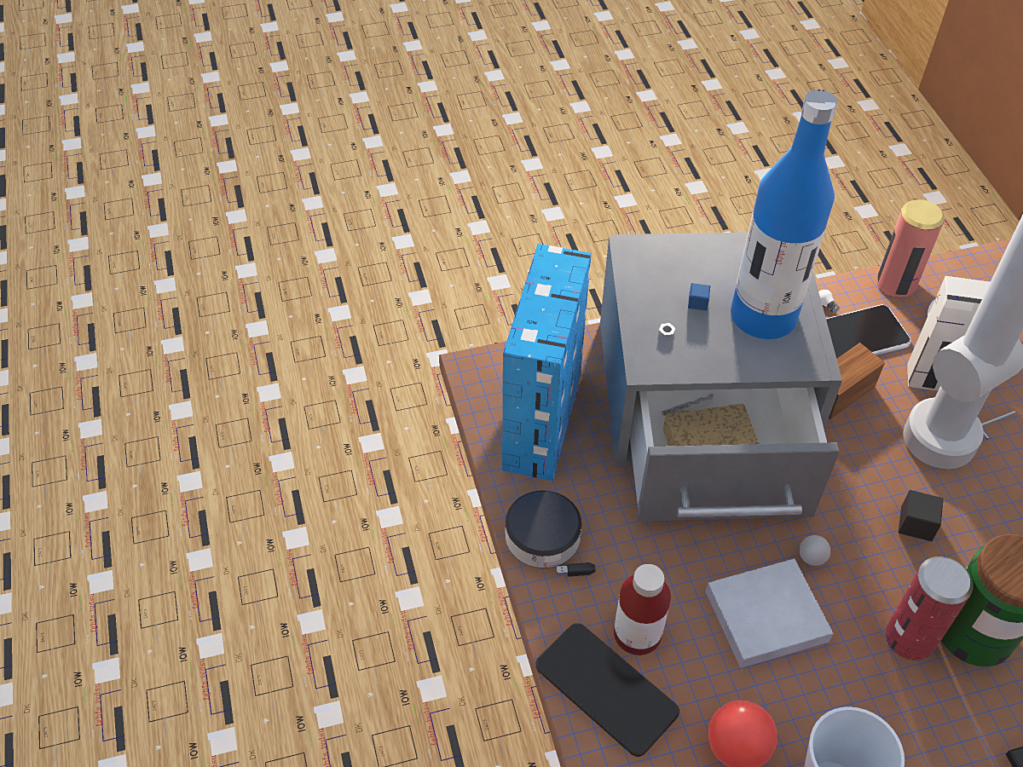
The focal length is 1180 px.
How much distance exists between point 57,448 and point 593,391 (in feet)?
3.88

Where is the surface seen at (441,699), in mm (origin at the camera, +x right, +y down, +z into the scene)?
(-112, 504, 1886)

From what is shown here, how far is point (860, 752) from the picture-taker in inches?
45.08

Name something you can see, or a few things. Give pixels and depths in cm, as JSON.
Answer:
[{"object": "can", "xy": [543, 529], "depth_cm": 130.4}, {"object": "cube", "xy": [699, 296], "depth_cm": 132.8}]

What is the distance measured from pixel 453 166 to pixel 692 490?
1543 mm

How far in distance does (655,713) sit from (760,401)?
1.399ft

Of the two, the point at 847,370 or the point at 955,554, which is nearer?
the point at 955,554

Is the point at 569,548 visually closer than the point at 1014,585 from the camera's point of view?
No

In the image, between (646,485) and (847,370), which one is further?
(847,370)

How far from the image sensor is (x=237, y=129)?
9.004 feet

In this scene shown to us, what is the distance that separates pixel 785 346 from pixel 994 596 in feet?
1.11

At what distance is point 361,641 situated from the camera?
76.66 inches

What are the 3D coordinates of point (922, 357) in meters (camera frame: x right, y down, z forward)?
(0.499, -0.032, 1.433)

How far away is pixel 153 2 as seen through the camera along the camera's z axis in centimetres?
305.0

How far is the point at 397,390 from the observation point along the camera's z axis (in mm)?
2272

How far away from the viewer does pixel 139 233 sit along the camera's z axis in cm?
253.0

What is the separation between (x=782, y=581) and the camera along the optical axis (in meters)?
1.28

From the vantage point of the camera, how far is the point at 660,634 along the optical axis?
4.042 feet
